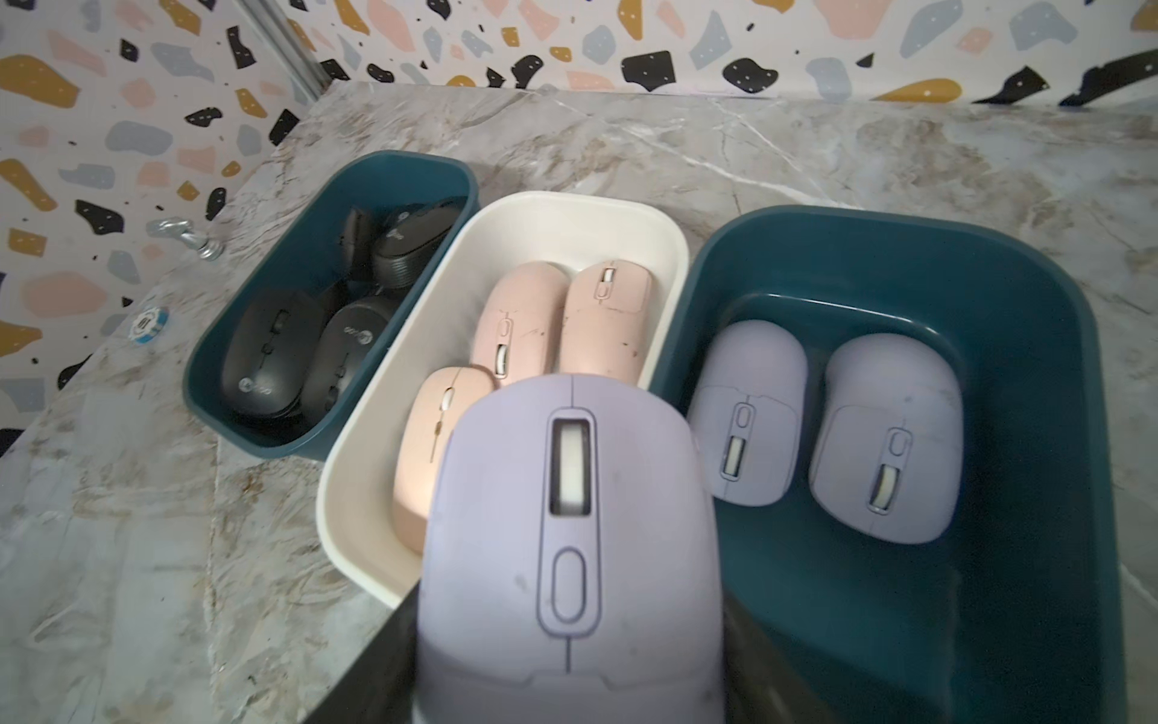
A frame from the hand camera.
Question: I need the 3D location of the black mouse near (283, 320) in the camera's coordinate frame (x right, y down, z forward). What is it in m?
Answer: -0.203, -0.026, 0.287

